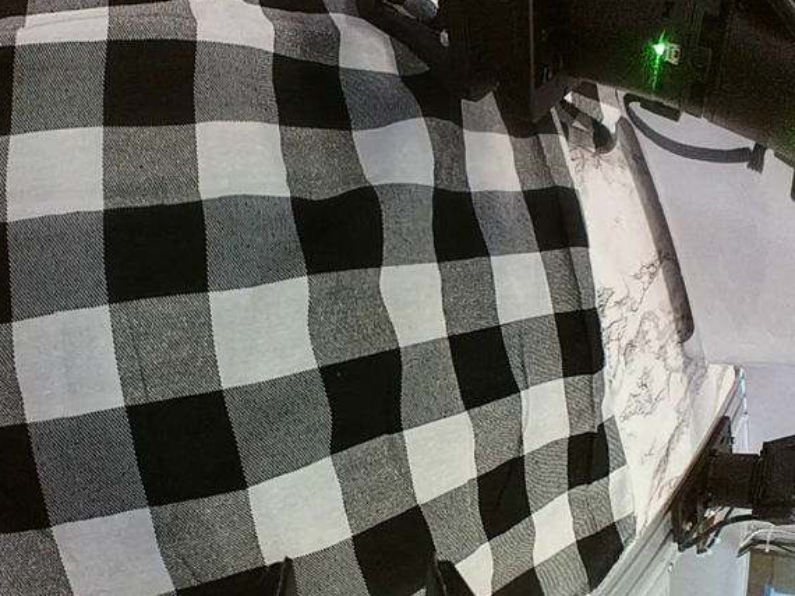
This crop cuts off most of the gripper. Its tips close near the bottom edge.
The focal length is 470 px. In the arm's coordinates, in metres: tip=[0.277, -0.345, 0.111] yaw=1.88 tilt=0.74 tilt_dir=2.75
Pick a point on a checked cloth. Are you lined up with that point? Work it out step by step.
Checked cloth: at (247, 295)
Going straight down, the gripper lands at: (242, 498)
Offset right in the image: about 0.002 m
Offset up in the image: about 0.080 m
Image right, in the arm's axes = (cos(yaw), sin(yaw)) = (cos(1.88), sin(1.88)) = (-0.304, 0.953)
Image up, in the arm's axes = (-sin(yaw), cos(yaw)) = (-0.953, -0.304)
Move = offset right * image right + offset up * image up = 0.002 * (-0.304, 0.953) + 0.080 * (-0.953, -0.304) = (-0.077, -0.022) m
Goal = tip + move = (0.277, -0.345) + (-0.077, -0.022) = (0.200, -0.367) m
Length of the move = sqrt((-0.077)^2 + (-0.022)^2) = 0.080 m
Lined up (within 0.02 m)? 0.080 >= 0.02, so no
